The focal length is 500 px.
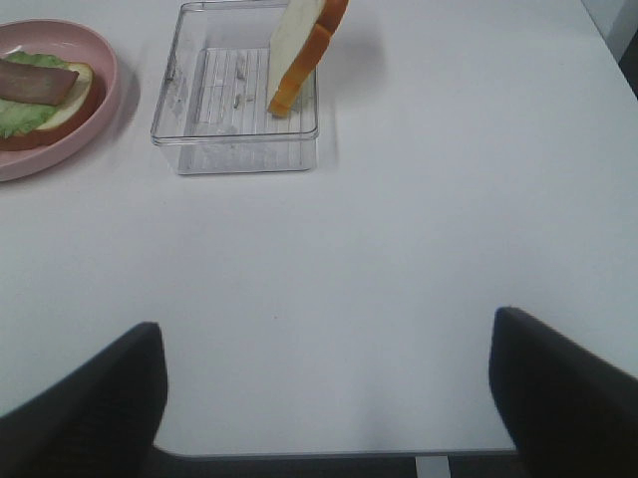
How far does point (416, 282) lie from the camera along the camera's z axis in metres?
0.367

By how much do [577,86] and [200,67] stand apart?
37.1 centimetres

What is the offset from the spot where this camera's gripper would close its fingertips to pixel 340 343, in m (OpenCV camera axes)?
(0.015, 0.053, 0.222)

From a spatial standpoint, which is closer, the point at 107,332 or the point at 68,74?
the point at 107,332

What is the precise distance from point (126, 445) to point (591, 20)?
60.9 cm

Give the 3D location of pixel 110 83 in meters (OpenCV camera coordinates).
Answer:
(-0.199, -0.132, 0.480)

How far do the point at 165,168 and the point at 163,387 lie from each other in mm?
345

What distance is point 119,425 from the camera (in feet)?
0.311

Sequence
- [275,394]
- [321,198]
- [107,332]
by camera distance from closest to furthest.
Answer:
[275,394], [107,332], [321,198]

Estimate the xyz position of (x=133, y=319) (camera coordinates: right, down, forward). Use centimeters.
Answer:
(-13.2, 7.0, 35.8)

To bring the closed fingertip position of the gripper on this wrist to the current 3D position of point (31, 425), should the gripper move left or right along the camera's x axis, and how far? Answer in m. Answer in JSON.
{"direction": "left", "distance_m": 0.044}

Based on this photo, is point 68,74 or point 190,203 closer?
point 190,203

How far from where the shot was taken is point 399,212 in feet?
1.324

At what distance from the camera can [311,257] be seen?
38.2 cm

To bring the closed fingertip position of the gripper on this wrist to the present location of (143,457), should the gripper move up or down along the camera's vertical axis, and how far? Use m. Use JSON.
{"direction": "down", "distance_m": 0.018}

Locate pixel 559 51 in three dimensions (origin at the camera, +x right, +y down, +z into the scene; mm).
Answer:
(245, -173, 512)

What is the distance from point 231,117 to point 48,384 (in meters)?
0.266

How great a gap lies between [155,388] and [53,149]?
14.62 inches

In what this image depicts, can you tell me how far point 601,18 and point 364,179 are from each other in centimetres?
34.0

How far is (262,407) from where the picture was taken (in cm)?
32.0

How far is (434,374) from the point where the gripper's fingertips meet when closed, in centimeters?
23.2

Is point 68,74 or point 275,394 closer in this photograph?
point 275,394

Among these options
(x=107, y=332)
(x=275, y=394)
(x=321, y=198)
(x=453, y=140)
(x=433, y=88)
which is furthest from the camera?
(x=433, y=88)

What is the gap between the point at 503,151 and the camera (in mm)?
438

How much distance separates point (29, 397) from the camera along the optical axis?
0.329 m

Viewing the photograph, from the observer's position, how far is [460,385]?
325 mm

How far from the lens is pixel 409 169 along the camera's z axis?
1.407 feet
